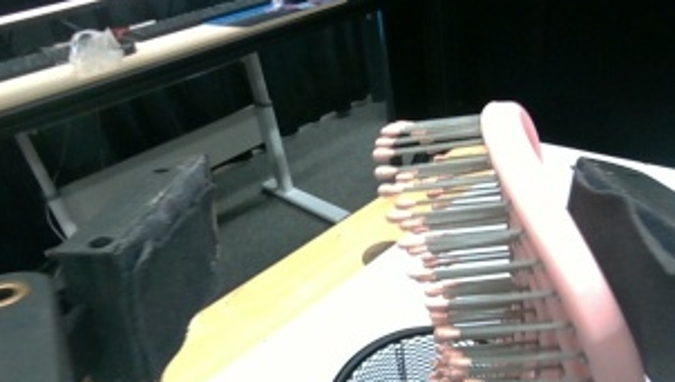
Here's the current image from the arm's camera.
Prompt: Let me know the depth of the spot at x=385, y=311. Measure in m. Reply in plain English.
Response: 0.37 m or so.

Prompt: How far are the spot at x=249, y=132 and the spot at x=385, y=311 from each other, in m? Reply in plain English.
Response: Roughly 1.51 m.

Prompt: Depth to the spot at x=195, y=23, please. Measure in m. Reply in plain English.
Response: I'd say 1.38 m.

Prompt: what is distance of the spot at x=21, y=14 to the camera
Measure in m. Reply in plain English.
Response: It's roughly 1.30 m from the lens.

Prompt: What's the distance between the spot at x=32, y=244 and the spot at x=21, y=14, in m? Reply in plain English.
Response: I get 0.66 m.

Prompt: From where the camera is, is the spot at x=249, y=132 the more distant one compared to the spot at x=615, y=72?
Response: Yes

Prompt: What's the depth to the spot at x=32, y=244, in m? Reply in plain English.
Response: Looks like 1.48 m.

